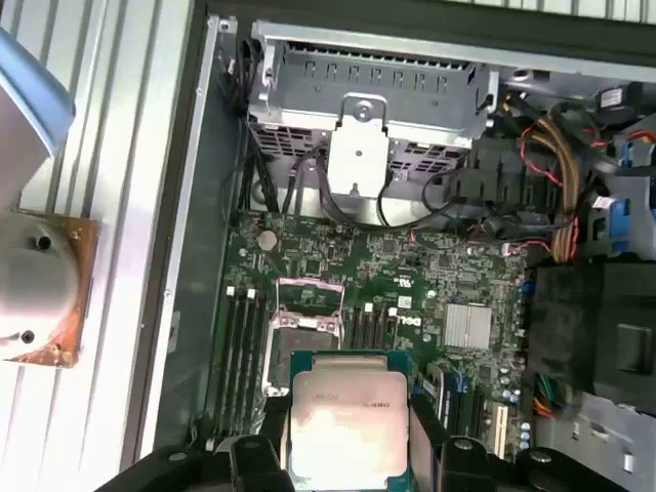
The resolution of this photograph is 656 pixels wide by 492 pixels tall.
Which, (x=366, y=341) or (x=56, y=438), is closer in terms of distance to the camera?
(x=56, y=438)

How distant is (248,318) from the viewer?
1.332 feet

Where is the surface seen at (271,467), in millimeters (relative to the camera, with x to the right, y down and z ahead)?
(-13, 52, 96)

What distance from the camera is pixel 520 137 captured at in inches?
13.21

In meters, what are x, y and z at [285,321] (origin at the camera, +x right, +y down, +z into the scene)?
(-0.041, 0.071, 0.409)

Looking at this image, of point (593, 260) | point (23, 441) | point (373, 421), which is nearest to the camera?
point (373, 421)

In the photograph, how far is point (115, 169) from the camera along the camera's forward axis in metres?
0.34

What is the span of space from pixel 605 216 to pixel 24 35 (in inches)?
19.37

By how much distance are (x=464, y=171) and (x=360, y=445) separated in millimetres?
267

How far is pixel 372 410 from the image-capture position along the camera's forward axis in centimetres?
14.5

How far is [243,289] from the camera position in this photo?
0.41 meters

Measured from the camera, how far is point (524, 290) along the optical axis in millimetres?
412

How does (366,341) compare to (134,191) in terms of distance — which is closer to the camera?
(134,191)

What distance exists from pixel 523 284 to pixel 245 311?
0.28 m

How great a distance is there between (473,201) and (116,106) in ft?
1.03

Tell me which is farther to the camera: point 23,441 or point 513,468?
point 23,441

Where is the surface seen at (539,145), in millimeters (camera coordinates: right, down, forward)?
(179, -88, 339)

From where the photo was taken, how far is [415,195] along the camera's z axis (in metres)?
0.43

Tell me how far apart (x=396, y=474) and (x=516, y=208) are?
0.28m

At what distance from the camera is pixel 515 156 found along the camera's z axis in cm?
34.3

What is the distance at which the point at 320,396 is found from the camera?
0.481ft

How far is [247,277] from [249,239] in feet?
0.12

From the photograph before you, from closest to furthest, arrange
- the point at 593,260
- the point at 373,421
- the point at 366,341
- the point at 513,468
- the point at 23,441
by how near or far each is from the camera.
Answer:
1. the point at 513,468
2. the point at 373,421
3. the point at 23,441
4. the point at 593,260
5. the point at 366,341
